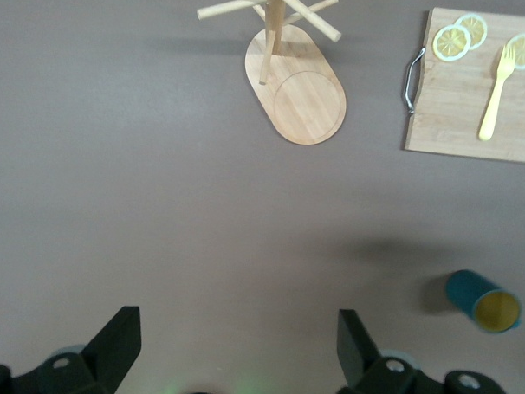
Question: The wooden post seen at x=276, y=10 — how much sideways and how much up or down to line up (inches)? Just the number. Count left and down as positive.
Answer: [-1.1, -10.3]

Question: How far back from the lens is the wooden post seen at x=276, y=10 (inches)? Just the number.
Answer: 15.2

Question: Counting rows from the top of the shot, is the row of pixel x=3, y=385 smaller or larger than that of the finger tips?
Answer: larger

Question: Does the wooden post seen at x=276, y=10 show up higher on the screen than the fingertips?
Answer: yes

